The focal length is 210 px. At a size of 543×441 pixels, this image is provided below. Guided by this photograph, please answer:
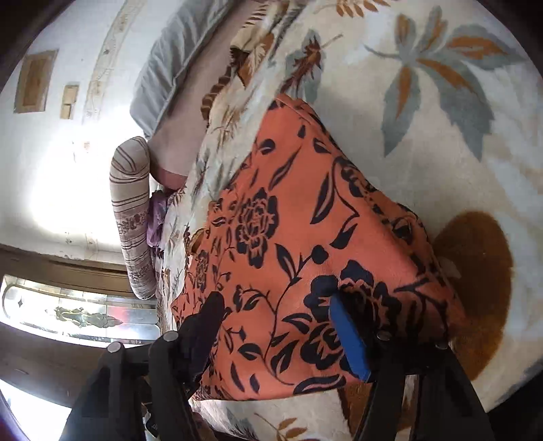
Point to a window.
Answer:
(78,315)

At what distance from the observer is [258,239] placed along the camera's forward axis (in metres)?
0.182

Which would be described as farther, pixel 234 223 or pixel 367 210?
pixel 234 223

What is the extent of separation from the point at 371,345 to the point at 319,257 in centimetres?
6.3

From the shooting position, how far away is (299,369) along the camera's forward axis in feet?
0.379

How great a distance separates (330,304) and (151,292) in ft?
3.617

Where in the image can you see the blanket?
[441, 118]

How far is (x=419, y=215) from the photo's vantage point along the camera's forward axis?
0.094 meters

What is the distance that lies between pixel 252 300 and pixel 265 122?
0.595 feet

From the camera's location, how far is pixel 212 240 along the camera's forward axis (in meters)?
0.296

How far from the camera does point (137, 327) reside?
1.005 metres

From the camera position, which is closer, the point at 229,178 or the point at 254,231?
the point at 254,231

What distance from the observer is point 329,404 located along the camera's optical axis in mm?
118

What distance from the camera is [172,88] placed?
1.289 feet

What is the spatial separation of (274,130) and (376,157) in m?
0.107

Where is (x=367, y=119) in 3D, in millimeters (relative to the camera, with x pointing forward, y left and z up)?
(126, -68, 89)

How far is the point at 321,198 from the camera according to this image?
12.3 cm

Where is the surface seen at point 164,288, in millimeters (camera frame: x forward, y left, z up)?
(764, 463, -206)
